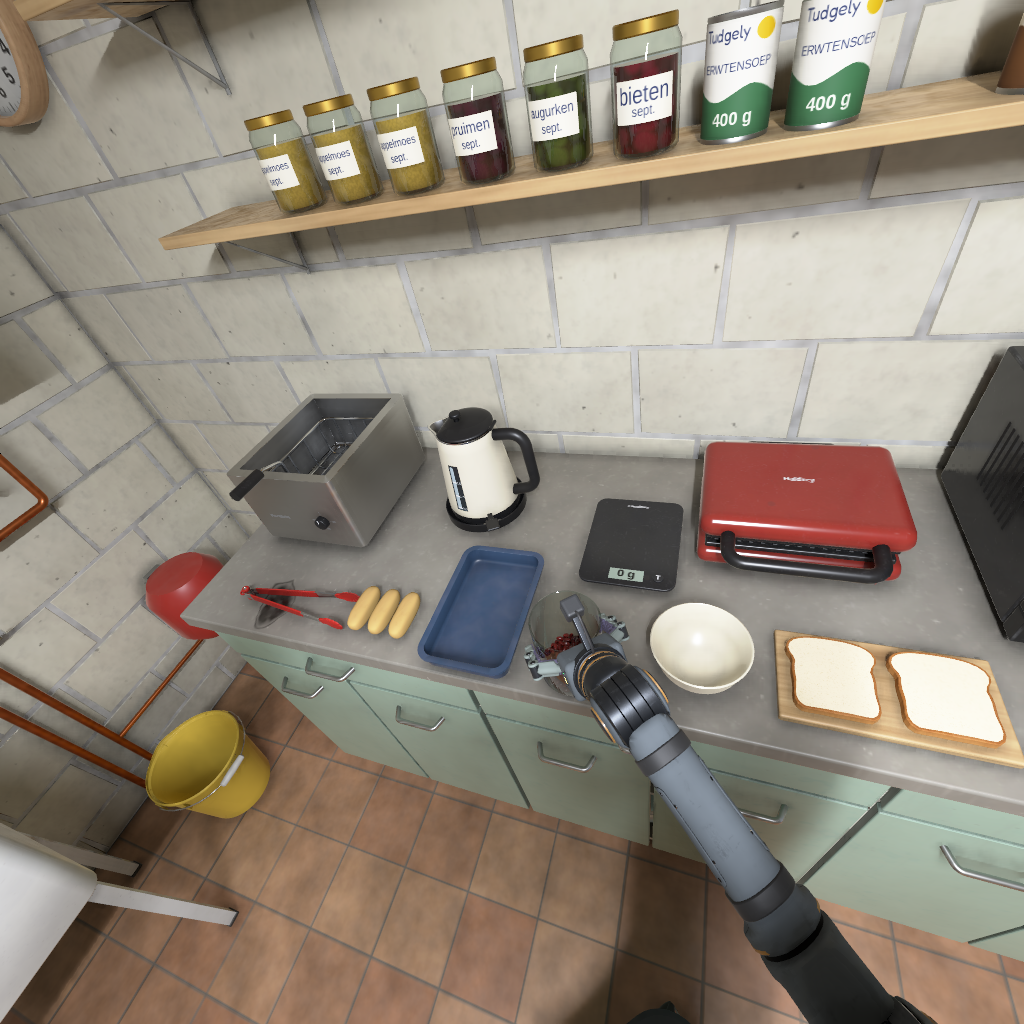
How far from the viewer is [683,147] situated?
0.602 m

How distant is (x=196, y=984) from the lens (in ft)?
4.279

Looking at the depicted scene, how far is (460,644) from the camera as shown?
2.790 ft

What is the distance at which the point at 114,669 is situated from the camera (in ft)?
5.145

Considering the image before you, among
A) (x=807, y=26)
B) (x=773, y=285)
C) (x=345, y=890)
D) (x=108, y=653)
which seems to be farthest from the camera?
(x=108, y=653)

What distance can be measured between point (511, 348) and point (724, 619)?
67.5cm

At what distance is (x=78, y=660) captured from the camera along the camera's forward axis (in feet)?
4.836

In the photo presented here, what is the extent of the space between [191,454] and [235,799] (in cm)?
114.6

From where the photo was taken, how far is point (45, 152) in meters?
1.054

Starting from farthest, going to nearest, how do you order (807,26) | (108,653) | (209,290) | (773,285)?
(108,653) > (209,290) > (773,285) > (807,26)

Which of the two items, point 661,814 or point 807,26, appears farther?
point 661,814

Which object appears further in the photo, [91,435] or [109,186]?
[91,435]

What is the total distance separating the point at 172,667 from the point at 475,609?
1474mm

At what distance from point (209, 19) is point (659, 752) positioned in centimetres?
124.4

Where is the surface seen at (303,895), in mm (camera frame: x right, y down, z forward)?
(-598, 1099, 1406)

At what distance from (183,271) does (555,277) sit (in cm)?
90.8

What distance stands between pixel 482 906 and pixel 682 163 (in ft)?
5.452

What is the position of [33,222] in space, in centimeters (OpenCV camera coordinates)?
(-117.2, -70.9, 120.1)

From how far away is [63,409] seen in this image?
1.386 metres

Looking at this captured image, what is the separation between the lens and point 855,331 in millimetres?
824

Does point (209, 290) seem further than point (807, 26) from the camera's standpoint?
Yes

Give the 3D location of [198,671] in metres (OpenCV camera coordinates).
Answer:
(-1.179, 0.600, 1.845)

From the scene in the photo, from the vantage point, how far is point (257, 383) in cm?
136.0
